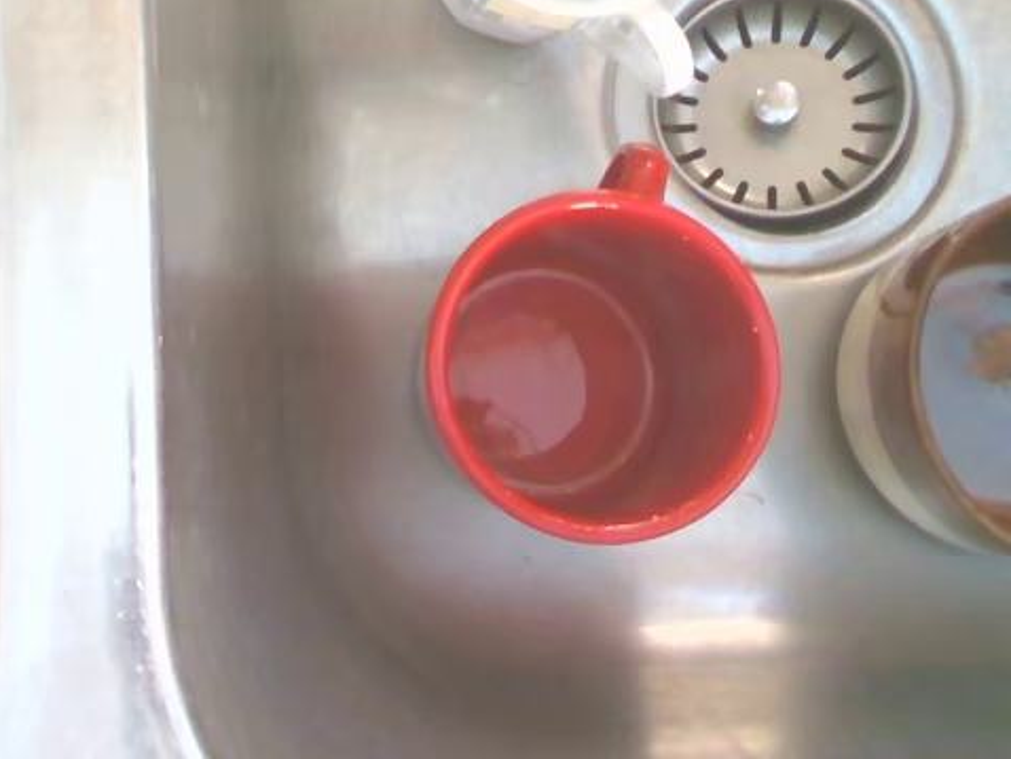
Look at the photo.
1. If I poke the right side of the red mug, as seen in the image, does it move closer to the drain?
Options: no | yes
no
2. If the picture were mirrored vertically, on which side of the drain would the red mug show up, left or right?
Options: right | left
left
